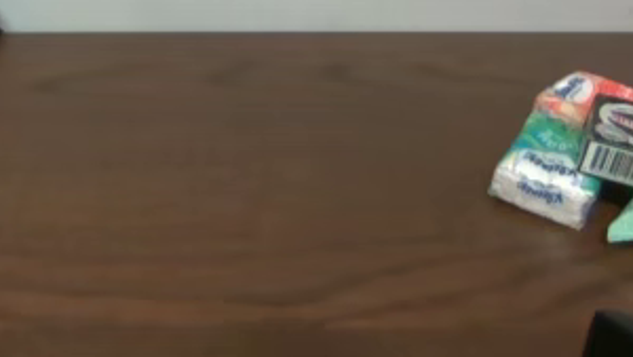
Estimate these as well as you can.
- Need the closer of the spot at (224, 315) and the spot at (608, 237) to the camera.
- the spot at (224, 315)
- Could you estimate how far the spot at (321, 256) is from the camera?
- 36.9 cm
- Distance from the spot at (224, 315) to the spot at (568, 138)?
- 23.1 cm
- Judging from the image, how far is the spot at (608, 237) from the spot at (560, 292)?
- 5.3 cm
- Would you say the spot at (568, 138) sits under 31 cm away from the camera? Return a boolean.
- false
- does the camera sit more than 90 cm from the spot at (560, 292)
Return a boolean.
- false
- Report the depth value at the spot at (435, 267).
- 36.9 cm
- Is the spot at (243, 279) more distant from the camera than 15 cm? Return a boolean.
- true
